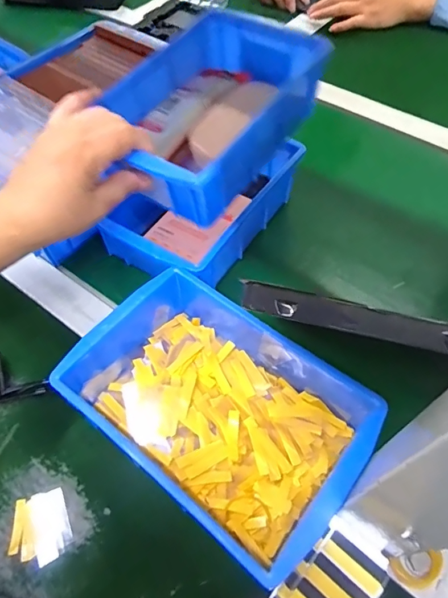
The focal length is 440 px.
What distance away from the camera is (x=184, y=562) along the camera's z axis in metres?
0.296

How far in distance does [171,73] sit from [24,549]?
0.401 m

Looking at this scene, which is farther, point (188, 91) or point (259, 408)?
point (188, 91)

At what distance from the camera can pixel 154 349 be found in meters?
0.358

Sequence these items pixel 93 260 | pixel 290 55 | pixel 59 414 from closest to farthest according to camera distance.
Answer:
pixel 59 414 < pixel 290 55 < pixel 93 260

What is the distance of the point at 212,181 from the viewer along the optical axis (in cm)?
31.1

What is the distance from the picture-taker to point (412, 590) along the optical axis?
0.281 metres

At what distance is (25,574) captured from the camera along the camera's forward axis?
292 millimetres

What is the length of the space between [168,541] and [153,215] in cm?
30.8

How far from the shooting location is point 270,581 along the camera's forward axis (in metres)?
0.230

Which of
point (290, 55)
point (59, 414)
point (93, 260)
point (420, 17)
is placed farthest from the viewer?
point (420, 17)

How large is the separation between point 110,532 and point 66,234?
214 millimetres

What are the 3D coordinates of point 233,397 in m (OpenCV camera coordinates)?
(0.007, 0.075, 0.331)

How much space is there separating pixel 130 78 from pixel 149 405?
27.2cm

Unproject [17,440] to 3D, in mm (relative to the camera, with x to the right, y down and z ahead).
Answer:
(-161, 110, 339)

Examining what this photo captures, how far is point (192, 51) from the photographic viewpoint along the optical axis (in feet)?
1.309

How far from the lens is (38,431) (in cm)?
34.3

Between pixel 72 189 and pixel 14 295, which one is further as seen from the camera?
pixel 14 295

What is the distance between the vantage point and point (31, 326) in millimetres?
406

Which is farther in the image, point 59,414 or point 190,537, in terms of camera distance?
point 59,414

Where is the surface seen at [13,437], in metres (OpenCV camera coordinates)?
(-0.164, 0.108, 0.340)

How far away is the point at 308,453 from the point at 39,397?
21.8 cm

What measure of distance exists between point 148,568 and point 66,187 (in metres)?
0.264
